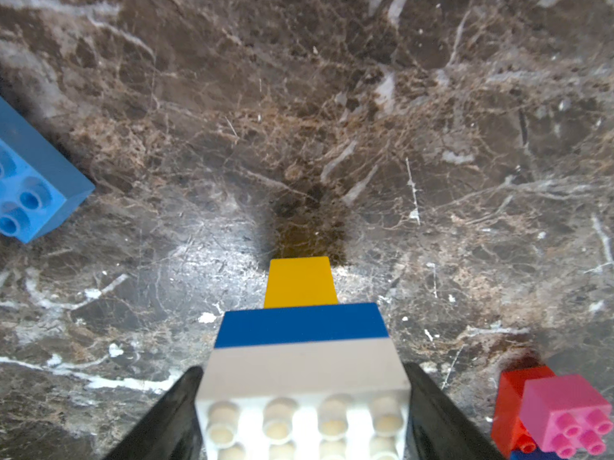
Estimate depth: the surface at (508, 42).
4.6 inches.
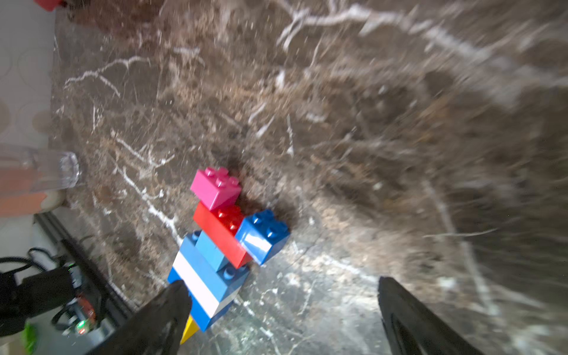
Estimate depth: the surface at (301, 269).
6.8 inches.
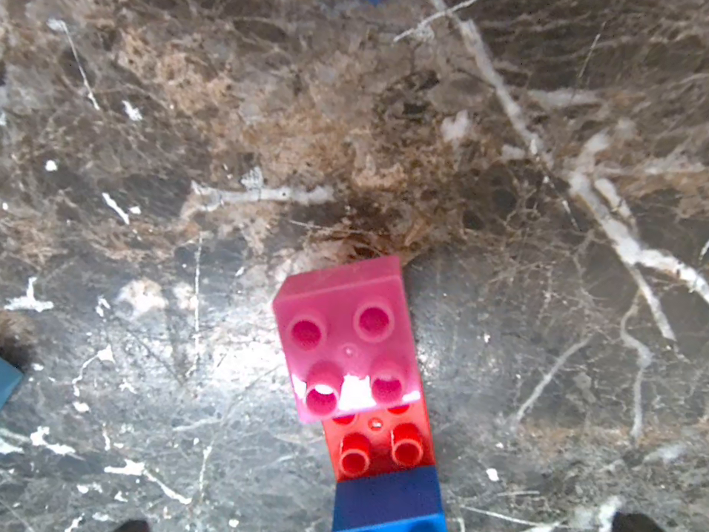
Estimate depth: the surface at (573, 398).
6.6 inches.
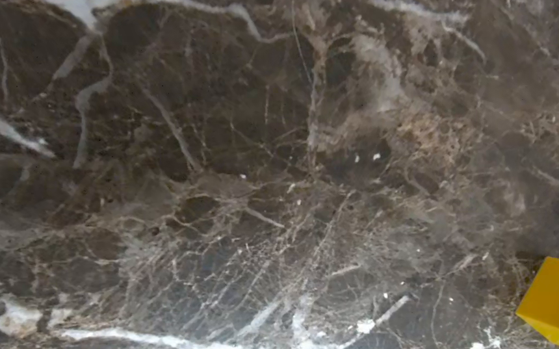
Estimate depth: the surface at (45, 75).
6.0 inches.
